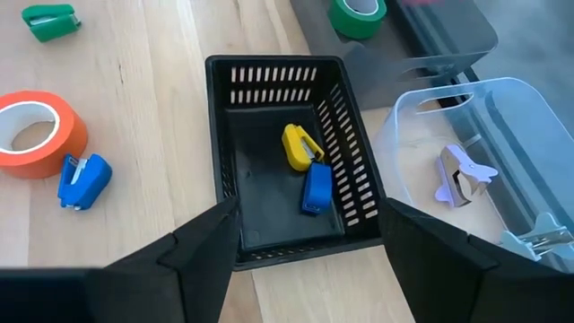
Q: Suppose the picture is rotated 270 degrees counterclockwise. Is the blue stapler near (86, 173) then in the top or bottom half?
A: top
Q: Suppose a fan blew on the teal staple remover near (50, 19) from the side that faces away from the centre of the picture. Which way would it get pushed, left or right?
A: right
Q: To extend this photo's scene beyond the gripper, continuing away from the blue stapler, should I add canvas on the left or right edge?
A: right
